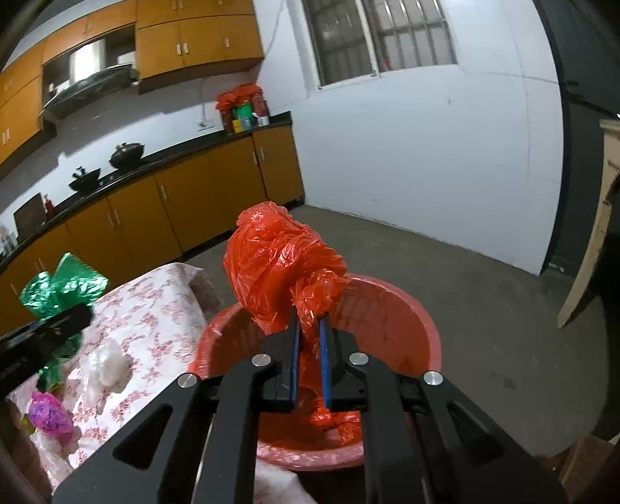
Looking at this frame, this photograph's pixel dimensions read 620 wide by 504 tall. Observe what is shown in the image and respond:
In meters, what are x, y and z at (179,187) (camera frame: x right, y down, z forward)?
(-0.905, -0.445, 1.455)

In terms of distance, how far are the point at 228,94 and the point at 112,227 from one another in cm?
151.7

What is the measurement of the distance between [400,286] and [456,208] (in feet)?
1.775

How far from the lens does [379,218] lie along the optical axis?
5.213 feet

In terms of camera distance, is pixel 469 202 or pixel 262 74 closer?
pixel 469 202

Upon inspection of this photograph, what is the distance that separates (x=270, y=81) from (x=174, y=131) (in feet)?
3.182

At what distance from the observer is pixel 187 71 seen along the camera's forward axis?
1.378 m

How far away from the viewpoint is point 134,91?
132.0 cm

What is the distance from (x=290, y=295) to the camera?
12.4 centimetres

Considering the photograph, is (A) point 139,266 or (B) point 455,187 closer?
(B) point 455,187

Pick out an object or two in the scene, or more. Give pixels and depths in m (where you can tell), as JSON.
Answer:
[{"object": "green bag", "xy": [61, 284]}, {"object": "magenta bag", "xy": [49, 415]}, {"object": "white bag", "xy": [107, 362]}, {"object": "crumpled red plastic bag", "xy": [279, 260], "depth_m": 0.124}, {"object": "red basin", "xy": [400, 311], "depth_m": 0.294}]

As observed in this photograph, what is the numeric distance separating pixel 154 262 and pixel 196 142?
1.150 m

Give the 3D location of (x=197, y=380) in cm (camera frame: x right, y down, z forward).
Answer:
(-3.6, 4.1, 6.3)

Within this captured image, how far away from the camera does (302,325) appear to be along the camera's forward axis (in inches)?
4.26

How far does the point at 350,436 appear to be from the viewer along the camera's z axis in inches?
12.22

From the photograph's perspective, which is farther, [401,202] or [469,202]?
[401,202]

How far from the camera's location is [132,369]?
238 mm

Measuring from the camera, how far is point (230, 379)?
0.065 m
